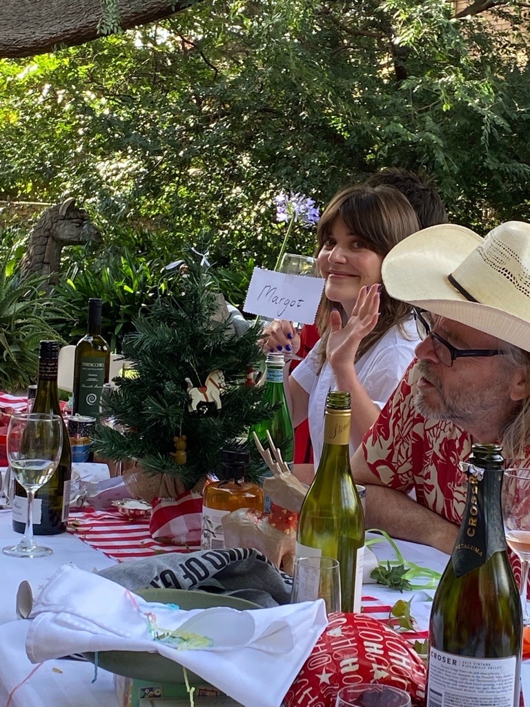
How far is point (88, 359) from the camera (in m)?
2.57
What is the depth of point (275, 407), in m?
1.92
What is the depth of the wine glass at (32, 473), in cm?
159.0
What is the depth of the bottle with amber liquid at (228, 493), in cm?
152.0
